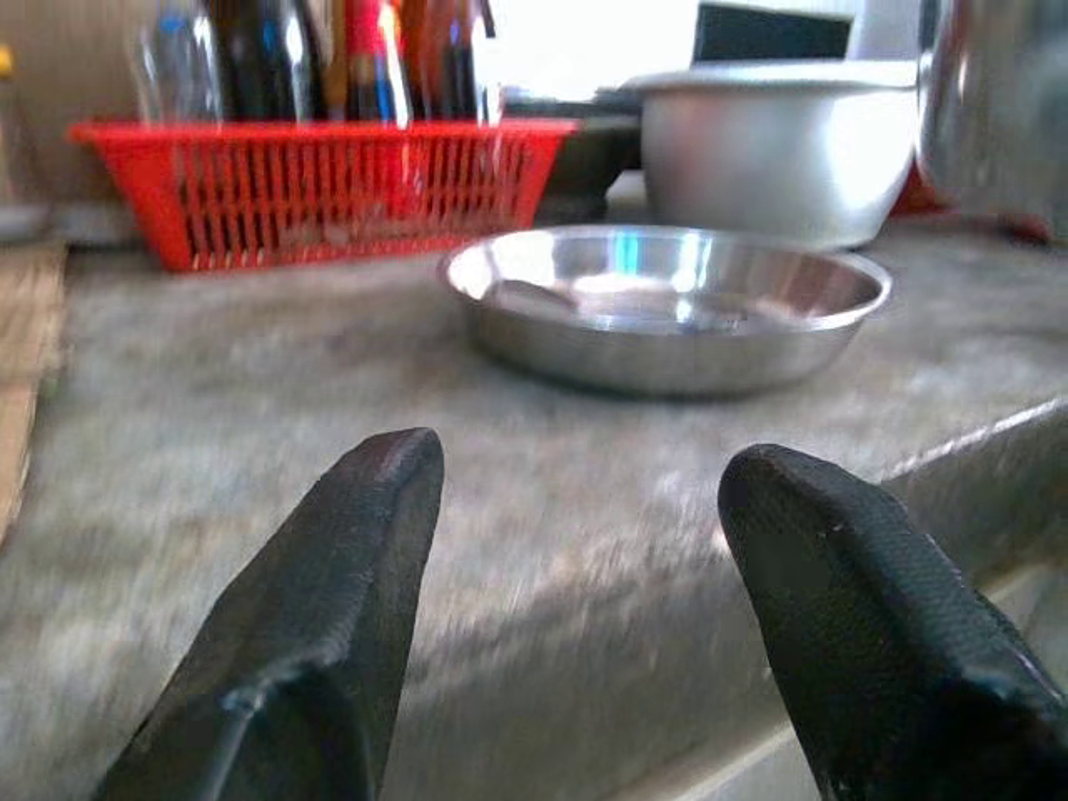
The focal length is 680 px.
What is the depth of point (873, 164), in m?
0.46
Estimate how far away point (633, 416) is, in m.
0.23
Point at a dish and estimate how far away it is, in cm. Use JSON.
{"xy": [668, 301], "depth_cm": 34.1}
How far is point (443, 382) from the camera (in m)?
0.26
